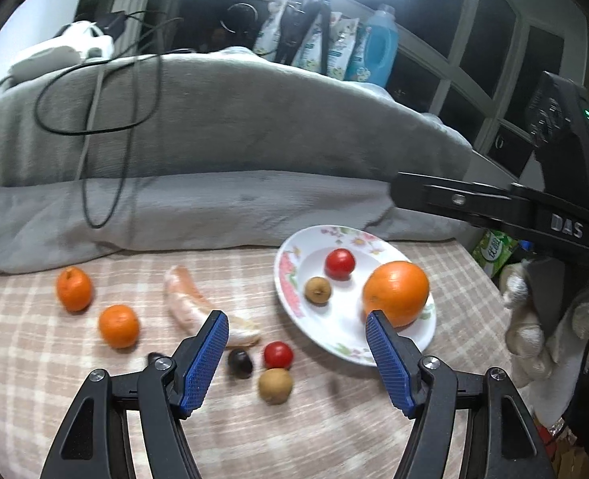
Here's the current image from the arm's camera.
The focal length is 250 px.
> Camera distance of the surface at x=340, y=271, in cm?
25.9 cm from the camera.
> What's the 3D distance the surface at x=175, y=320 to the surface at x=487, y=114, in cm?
Around 211.8 cm.
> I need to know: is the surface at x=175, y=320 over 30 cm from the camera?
No.
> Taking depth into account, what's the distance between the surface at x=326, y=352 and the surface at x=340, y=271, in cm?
approx 8.9 cm
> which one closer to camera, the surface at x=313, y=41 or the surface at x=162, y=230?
The surface at x=162, y=230, it seems.
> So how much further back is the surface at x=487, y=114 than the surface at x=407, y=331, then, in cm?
The surface at x=487, y=114 sits 102.0 cm further back.
